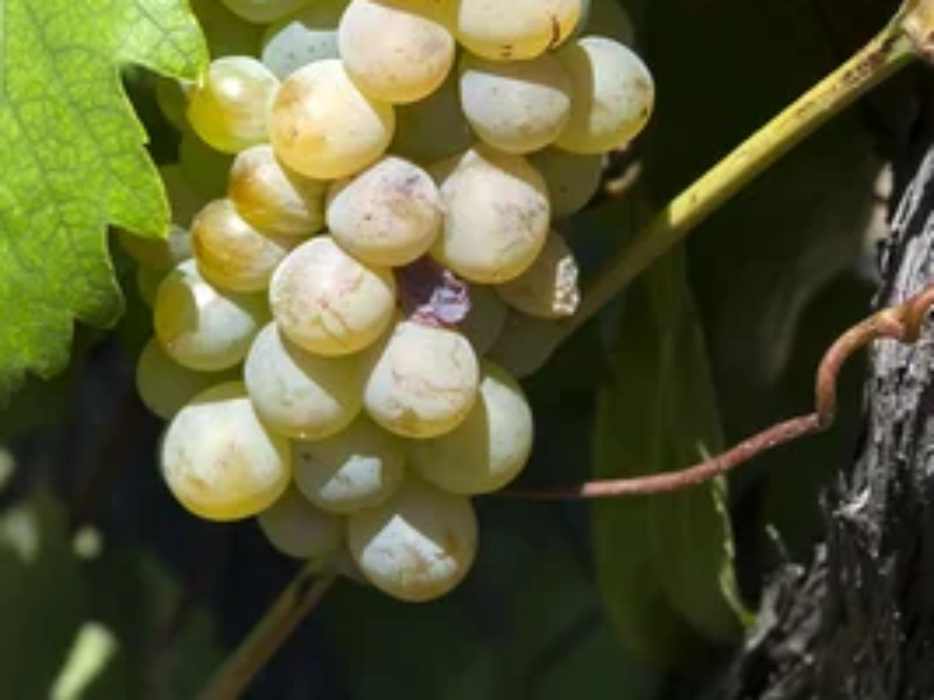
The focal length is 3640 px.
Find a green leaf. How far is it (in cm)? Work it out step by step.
Position in the image: (652, 439)
Edges: (652, 267), (673, 656)
Size in pixels = √((673 − 652)² + (656 − 267)²) = 390 px
Real size ≈ 5.4 cm
Depth = focal length × real size / size in pixels = 3640 × 5.4 / 390 = 50.4 cm
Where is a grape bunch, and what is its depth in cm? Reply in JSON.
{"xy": [484, 1], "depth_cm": 40.9}
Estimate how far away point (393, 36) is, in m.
0.409
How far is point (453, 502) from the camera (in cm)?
43.7
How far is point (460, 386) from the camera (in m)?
0.418
